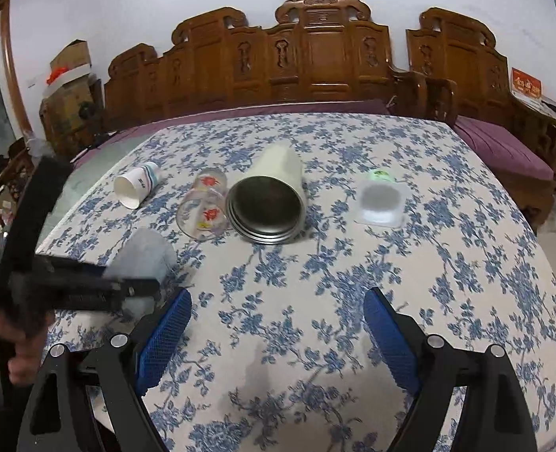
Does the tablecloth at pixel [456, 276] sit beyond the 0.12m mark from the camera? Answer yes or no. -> Yes.
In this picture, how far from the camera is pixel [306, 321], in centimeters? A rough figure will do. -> Roughly 21cm.
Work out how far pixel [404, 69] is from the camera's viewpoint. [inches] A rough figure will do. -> Roughly 40in.
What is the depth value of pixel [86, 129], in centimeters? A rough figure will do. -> Roughly 135cm.
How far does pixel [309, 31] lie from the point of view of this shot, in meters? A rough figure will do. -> Roughly 1.00m.
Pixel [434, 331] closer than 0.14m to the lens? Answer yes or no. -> No.
